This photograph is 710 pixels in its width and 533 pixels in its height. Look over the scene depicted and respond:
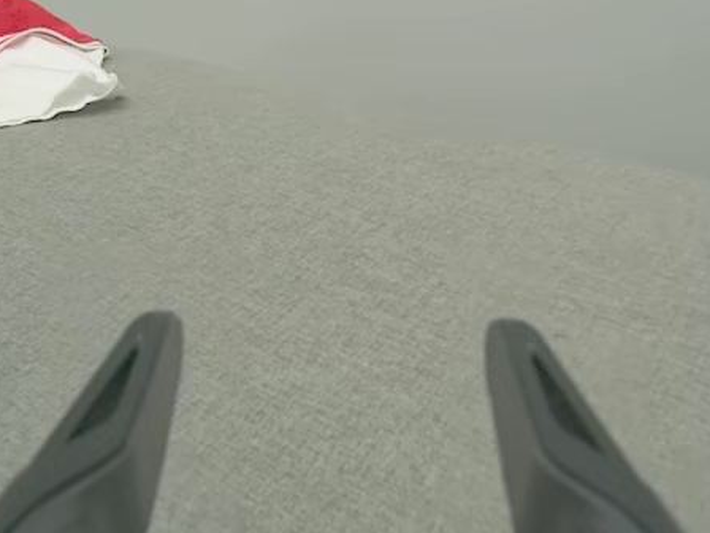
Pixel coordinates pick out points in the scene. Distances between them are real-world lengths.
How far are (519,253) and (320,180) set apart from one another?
9.7cm

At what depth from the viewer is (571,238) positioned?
0.289m

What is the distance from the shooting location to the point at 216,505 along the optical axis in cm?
19.1

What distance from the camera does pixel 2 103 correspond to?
41.8cm

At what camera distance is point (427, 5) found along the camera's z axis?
0.677m

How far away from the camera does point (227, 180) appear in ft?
1.106

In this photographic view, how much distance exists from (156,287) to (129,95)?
0.204m

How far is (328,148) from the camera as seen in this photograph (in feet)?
1.195

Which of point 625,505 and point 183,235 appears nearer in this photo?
point 625,505

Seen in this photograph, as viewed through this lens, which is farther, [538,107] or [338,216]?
[538,107]

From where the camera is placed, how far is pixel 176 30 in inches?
34.20

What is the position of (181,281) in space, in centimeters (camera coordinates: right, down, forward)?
(-6.1, 0.5, 27.1)

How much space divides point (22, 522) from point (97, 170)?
30.1 centimetres

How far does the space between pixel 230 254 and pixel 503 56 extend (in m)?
0.448

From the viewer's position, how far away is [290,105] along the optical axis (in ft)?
1.382

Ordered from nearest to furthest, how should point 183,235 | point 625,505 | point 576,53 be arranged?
point 625,505 < point 183,235 < point 576,53

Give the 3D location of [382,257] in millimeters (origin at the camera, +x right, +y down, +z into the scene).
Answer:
(10, -3, 279)

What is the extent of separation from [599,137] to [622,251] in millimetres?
389

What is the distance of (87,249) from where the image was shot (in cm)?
29.3

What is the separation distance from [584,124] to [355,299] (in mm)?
449

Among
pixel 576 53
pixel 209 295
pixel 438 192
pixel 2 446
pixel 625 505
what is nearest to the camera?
pixel 625 505

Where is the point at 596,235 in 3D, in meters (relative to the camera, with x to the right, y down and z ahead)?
(0.090, -0.012, 0.291)
